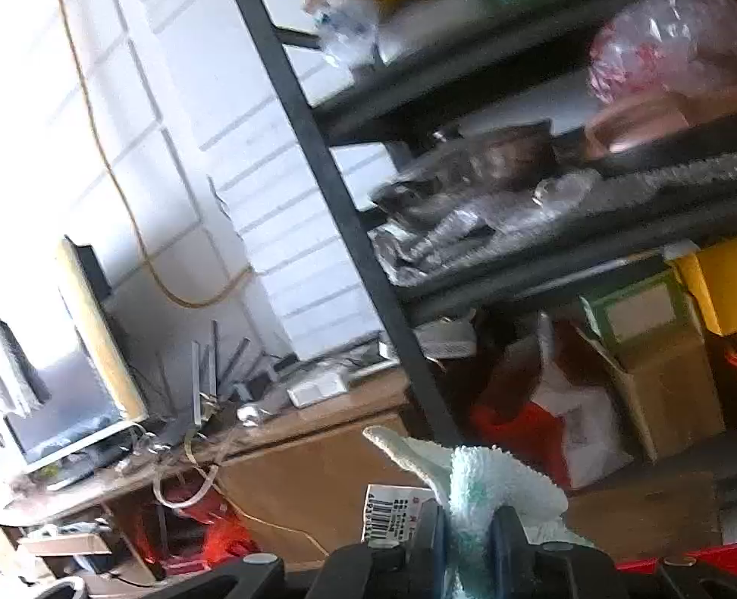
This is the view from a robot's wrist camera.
How much distance separates the camera from pixel <177, 22>? A rough figure will do. Spell it out.
one hundred thirteen centimetres
Check which of pixel <342, 299> and pixel <597, 293> is farther from the camera.
pixel <342, 299>
Between pixel <544, 384> and pixel <240, 285>, how much farther out is the latter? A rough figure will do. Spell it out.
fifty-five centimetres
Is pixel <622, 493> nearer to the point the photo was taken from than pixel <212, 342>?
yes
Tell me the distance between pixel <544, 384> and pixel <342, 299>. A rough figure will do. Spell it out.
fifty centimetres
How much distance lies between pixel <622, 493> and pixel <177, 22>, point to point? A rough figure will do. Spell it out.
one hundred twenty-five centimetres
